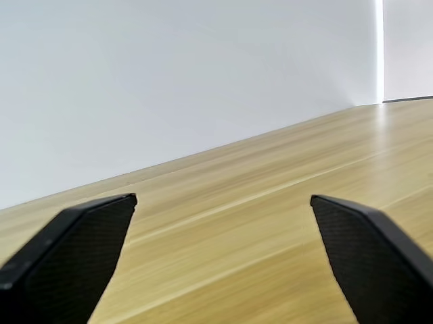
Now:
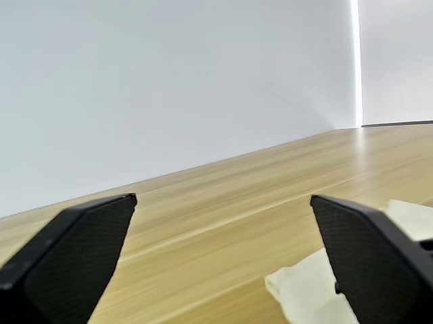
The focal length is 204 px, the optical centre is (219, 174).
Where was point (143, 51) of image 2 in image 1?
[151, 28]
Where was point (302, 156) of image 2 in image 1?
[320, 134]
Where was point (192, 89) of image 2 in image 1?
[203, 67]
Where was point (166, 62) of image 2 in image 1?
[175, 38]
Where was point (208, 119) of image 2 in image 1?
[220, 98]
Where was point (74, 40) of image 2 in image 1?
[80, 20]
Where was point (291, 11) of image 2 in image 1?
out of view
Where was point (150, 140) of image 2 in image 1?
[162, 123]
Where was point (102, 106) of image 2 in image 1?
[113, 89]
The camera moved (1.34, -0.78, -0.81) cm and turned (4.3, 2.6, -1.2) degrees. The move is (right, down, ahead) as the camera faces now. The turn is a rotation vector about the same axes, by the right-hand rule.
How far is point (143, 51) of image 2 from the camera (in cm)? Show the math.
Match in image 1: (151, 28)
Lens distortion: small
Without the rotation = (151, 28) rotated by (-4.3, -2.6, 1.2) degrees = (147, 47)
Parallax in x = 147 - 143 = 4 px, too small to triangulate
Depth ~ 54.4 cm
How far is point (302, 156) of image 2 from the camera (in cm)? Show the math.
Match in image 1: (320, 134)
Lens distortion: small
Without the rotation = (320, 134) rotated by (-4.3, -2.6, 1.2) degrees = (308, 152)
Parallax in x = 308 - 302 = 6 px, too small to triangulate
Depth ~ 56.4 cm
